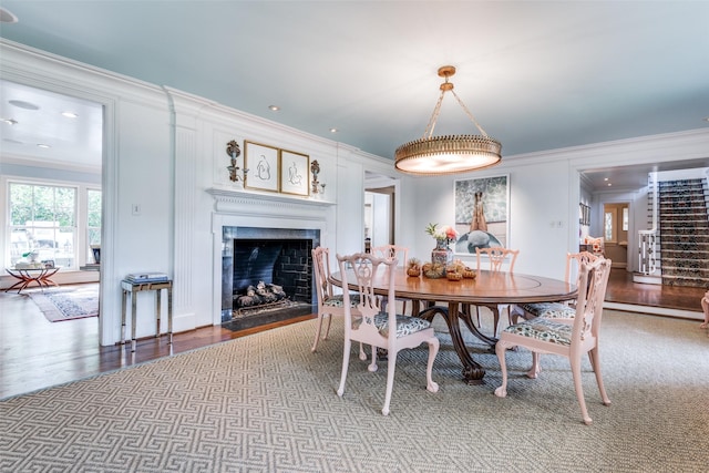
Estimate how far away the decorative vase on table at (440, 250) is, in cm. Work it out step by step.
Opposite edges: (441, 237), (441, 266)
True size ~ 25.9 cm
Apparent size = 266 - 237 = 29 px
Focal length ~ 330 px
Distance = focal length * true size / apparent size = 330 * 25.9 / 29 = 294.7 cm
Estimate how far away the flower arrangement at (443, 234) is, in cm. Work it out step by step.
Opposite edges: (425, 231), (457, 237)
True size ~ 29.4 cm
Apparent size = sqrt((457 - 425)**2 + (237 - 231)**2) = 33 px
Distance = focal length * true size / apparent size = 330 * 29.4 / 33 = 294.0 cm
